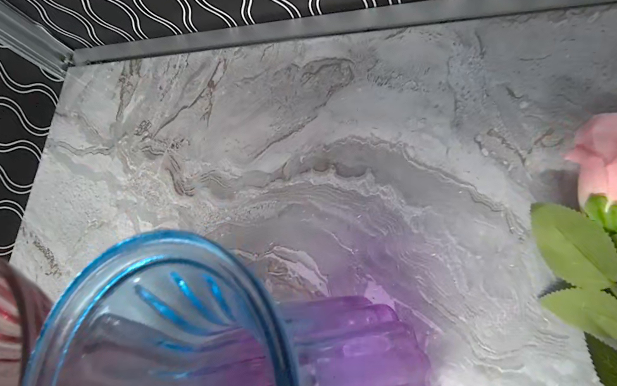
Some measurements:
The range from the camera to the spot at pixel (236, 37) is 19 inches.
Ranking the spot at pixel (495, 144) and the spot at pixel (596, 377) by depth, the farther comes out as the spot at pixel (495, 144).
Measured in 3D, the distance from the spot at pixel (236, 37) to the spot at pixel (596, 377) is 17 inches.
